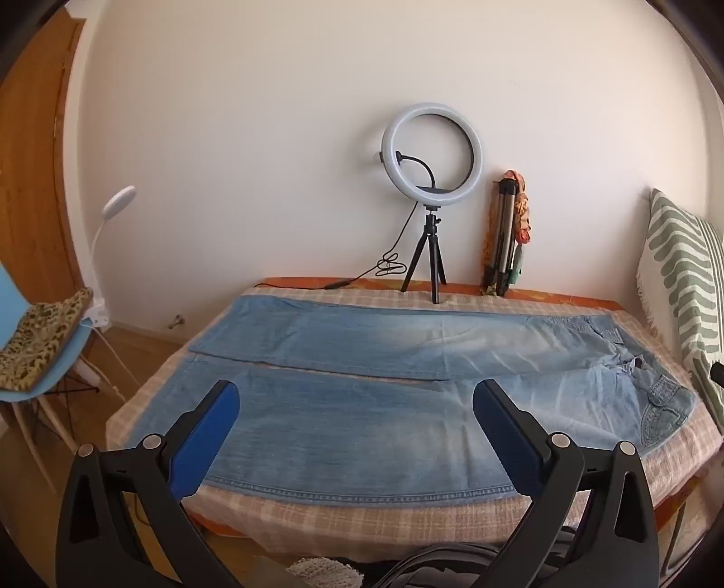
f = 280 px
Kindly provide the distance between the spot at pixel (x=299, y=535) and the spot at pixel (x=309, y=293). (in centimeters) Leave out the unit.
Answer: 56
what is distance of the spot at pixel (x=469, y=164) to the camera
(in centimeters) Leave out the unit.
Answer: 58
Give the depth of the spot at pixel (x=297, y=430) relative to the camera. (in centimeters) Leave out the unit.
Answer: 31
